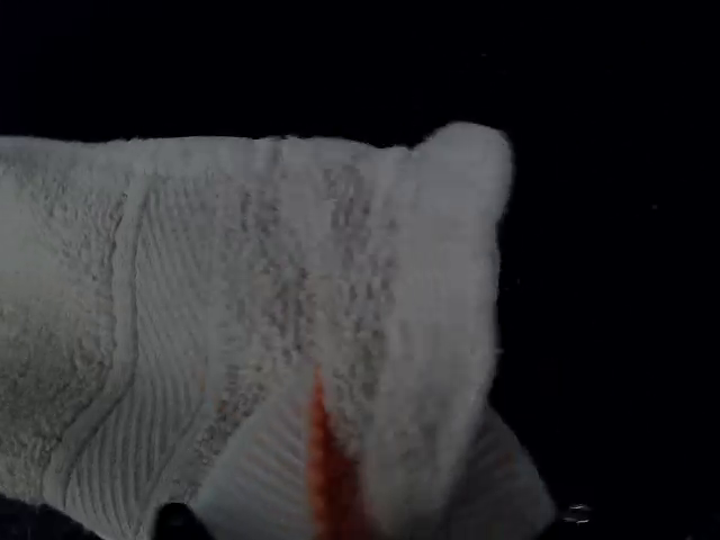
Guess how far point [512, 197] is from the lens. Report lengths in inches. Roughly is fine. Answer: 5 inches
